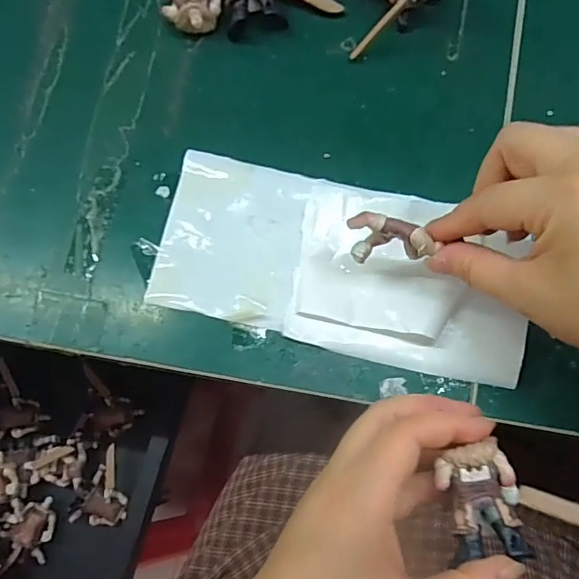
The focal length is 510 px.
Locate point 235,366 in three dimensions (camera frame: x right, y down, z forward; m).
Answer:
(-0.030, 0.045, 0.288)

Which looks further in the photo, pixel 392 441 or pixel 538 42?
pixel 538 42

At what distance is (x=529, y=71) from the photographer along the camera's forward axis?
336 millimetres

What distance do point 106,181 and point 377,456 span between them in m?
0.237

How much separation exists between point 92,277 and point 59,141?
92 millimetres

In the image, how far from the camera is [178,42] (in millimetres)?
356

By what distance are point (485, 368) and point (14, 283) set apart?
10.91 inches

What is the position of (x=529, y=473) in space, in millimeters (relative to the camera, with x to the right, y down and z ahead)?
(237, 182, 459)

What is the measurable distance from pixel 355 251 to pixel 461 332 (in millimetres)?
79

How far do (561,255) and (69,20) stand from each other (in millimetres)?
338

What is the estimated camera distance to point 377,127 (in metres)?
0.329

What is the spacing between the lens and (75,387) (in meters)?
0.548

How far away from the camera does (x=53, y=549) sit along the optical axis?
51.3 centimetres

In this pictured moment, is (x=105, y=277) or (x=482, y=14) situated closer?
(x=105, y=277)

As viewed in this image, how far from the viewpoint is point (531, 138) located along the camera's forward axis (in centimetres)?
21.8

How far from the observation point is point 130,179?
0.331 metres

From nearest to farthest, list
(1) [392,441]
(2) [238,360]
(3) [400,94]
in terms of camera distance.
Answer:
(1) [392,441] < (2) [238,360] < (3) [400,94]

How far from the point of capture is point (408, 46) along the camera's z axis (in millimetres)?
344

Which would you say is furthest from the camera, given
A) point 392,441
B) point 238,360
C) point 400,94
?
point 400,94

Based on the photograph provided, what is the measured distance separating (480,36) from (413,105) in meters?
0.071

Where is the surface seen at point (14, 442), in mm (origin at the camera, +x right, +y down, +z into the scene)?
(-283, 162, 541)

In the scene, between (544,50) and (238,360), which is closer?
(238,360)

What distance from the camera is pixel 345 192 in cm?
31.1
